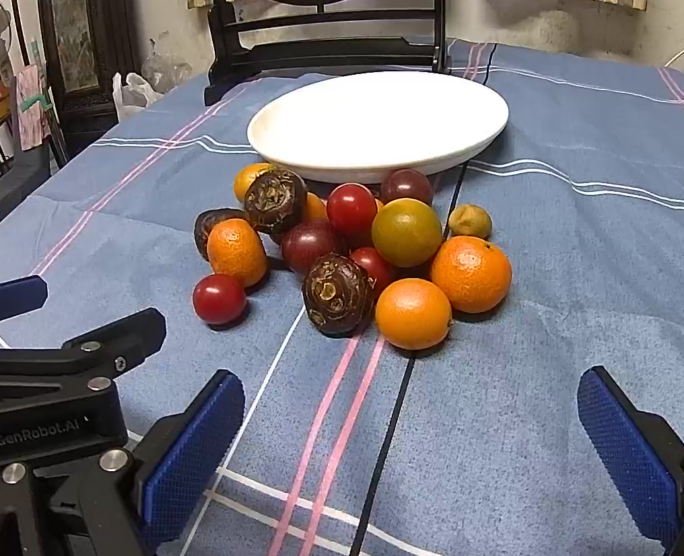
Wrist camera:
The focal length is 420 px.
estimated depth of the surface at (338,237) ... 244 mm
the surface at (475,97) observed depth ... 401 mm
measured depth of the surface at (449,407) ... 188 mm
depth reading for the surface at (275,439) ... 189 mm
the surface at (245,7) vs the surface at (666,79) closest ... The surface at (666,79)
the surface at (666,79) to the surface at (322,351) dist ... 720 mm
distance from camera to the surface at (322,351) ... 225 mm
